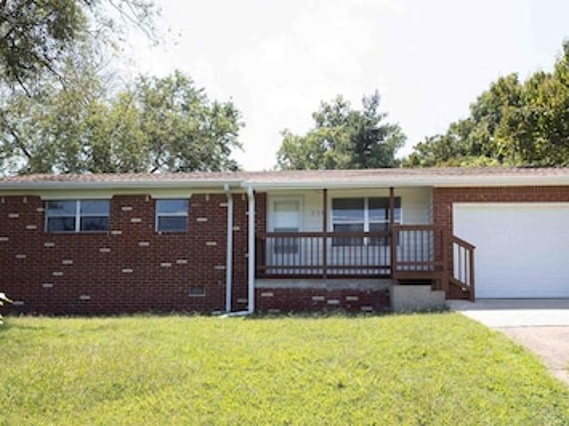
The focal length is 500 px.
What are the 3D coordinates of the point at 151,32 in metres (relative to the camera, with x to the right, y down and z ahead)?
(-3.26, -4.42, 13.05)

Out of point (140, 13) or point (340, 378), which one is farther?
point (140, 13)

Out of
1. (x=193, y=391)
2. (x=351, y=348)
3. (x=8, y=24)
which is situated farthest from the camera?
(x=8, y=24)

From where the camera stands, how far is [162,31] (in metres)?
13.1

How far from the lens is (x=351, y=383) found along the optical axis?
4.25 metres

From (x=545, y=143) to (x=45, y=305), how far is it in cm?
1517

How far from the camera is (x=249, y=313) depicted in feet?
32.9

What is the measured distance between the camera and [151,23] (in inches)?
511

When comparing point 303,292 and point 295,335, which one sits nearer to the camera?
point 295,335

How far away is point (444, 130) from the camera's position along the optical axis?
29.9 metres

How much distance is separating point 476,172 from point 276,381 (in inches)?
329

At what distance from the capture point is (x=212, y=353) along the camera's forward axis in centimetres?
560

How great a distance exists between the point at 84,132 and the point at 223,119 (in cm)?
811

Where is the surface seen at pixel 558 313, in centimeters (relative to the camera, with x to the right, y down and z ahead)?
(452, 165, 782)

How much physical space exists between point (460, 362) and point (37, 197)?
10.5m

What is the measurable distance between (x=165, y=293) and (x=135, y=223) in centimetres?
177

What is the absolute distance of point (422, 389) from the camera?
3990 millimetres

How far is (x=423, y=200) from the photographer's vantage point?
11.4 metres

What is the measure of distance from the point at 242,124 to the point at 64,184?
811 inches

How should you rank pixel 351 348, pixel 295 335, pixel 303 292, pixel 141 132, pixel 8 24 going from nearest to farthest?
1. pixel 351 348
2. pixel 295 335
3. pixel 303 292
4. pixel 8 24
5. pixel 141 132

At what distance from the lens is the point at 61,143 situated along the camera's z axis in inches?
939

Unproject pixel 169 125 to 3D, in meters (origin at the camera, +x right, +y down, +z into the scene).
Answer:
(-5.77, -4.33, 26.17)

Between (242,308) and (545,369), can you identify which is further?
(242,308)
